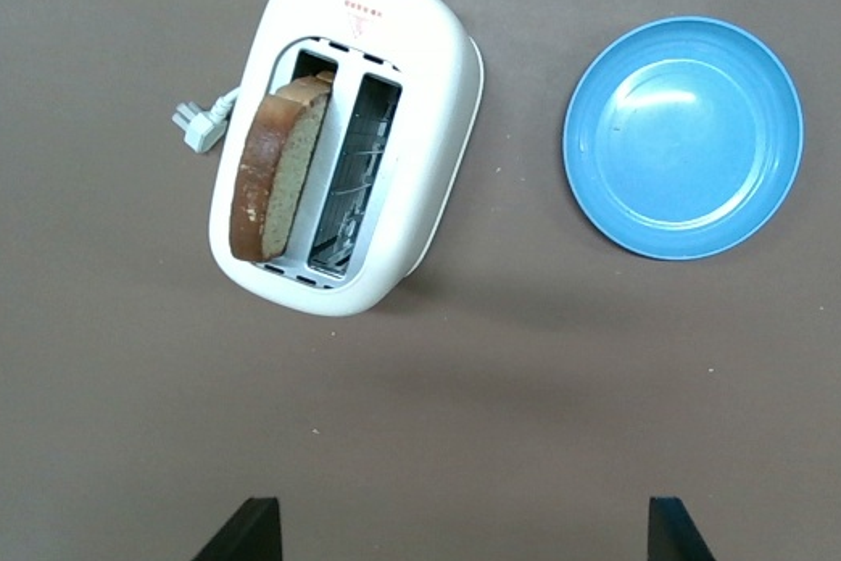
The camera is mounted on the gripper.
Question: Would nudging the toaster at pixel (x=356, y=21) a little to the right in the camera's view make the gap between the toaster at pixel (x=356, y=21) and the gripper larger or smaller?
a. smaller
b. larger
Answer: a. smaller

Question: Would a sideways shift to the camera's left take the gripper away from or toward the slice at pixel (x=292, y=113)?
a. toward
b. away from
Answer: a. toward

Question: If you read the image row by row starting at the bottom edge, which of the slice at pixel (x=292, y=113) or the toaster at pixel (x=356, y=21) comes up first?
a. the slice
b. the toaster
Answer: a. the slice

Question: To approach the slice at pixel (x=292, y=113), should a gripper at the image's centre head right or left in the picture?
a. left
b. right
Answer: a. left

